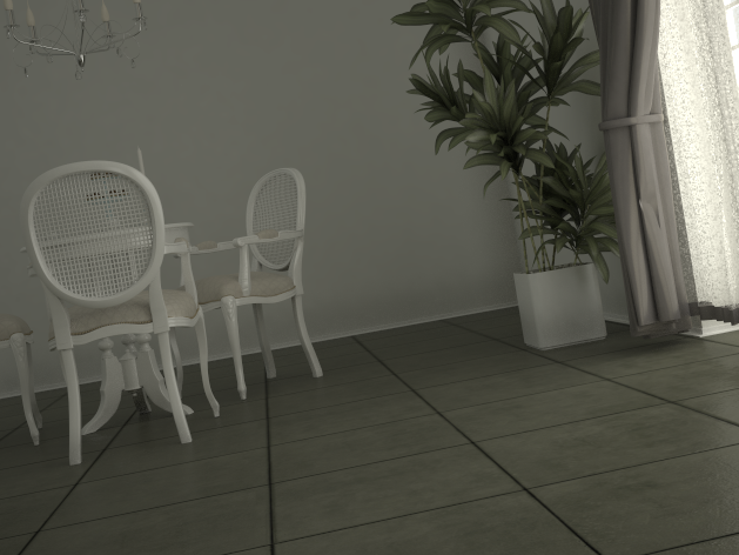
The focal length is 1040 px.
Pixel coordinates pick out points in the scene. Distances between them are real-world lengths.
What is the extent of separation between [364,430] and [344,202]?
3774 millimetres

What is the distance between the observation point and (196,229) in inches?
277

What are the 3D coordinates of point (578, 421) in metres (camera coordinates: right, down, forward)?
(0.62, 0.42, 3.04)

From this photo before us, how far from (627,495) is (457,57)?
5386 millimetres

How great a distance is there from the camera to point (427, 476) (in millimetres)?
2702

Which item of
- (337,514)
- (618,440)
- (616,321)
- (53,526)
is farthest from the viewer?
(616,321)

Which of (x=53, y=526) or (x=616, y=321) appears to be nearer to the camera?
(x=53, y=526)

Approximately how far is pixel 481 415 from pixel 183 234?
183cm

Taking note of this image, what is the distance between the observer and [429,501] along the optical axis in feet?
8.06

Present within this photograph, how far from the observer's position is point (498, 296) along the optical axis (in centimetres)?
726

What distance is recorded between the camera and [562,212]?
5073mm

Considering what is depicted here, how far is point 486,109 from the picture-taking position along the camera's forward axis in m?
4.57

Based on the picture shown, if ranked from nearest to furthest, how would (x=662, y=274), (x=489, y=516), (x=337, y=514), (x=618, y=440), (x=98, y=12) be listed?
1. (x=489, y=516)
2. (x=337, y=514)
3. (x=618, y=440)
4. (x=662, y=274)
5. (x=98, y=12)

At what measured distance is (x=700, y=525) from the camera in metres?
1.92

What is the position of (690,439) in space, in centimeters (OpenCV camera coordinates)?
(81, 41, 258)

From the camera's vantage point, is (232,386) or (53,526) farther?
(232,386)

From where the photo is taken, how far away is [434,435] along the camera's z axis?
10.6 feet

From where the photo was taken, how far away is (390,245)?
7.17 m

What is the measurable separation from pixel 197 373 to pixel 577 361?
2.88m

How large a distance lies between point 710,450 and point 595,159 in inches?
120

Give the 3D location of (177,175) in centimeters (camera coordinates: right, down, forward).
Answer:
(-127, -68, 702)

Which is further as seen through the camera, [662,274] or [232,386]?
[232,386]

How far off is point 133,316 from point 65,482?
2.15 ft
